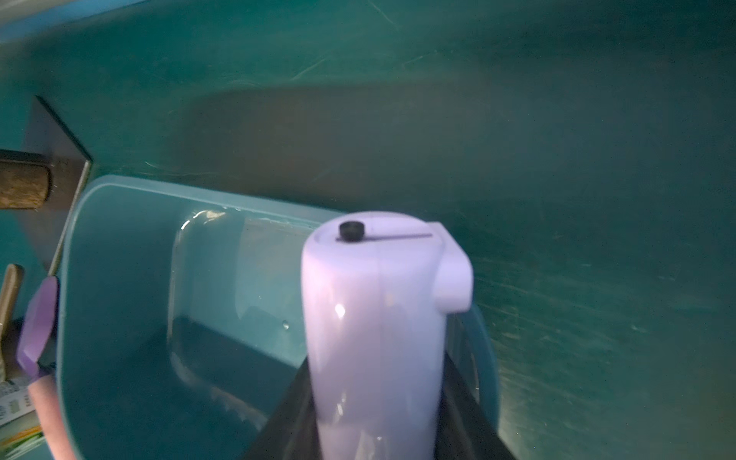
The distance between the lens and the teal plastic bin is 0.20 m.
